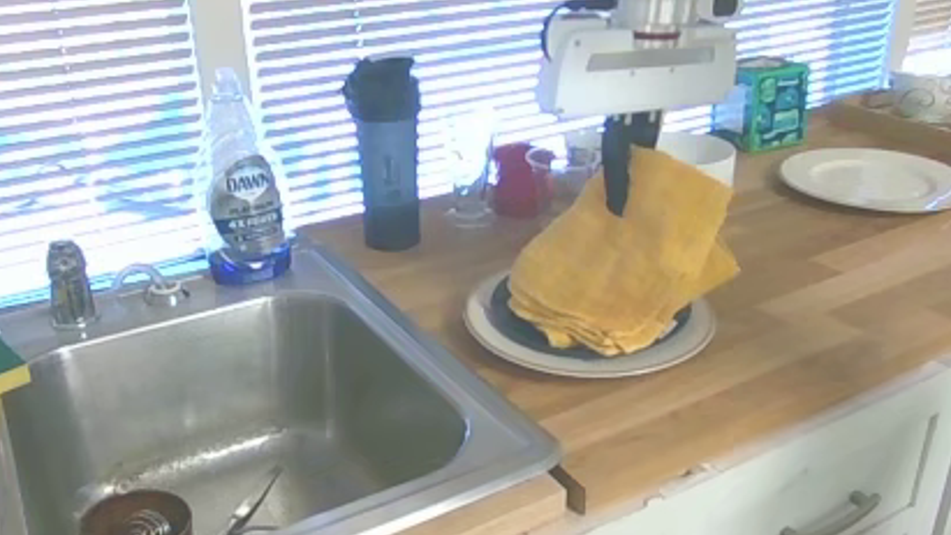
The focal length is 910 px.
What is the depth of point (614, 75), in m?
0.777
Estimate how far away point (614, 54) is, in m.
0.772
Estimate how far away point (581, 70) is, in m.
0.760
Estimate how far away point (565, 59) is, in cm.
74.8
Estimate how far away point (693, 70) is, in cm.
81.6
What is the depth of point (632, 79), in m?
0.788
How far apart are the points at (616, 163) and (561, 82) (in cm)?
11.5
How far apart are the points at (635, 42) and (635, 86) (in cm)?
3.8
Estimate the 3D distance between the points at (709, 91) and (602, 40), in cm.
13.8
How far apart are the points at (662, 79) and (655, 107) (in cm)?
2.8
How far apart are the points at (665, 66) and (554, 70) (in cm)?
11.3
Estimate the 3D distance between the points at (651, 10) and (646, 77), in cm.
6.6
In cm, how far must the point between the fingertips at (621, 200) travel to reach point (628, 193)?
1.6
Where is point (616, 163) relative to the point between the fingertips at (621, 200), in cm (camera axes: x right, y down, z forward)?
-1.0, -3.2, -2.8
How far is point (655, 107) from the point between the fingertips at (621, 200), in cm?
9.2
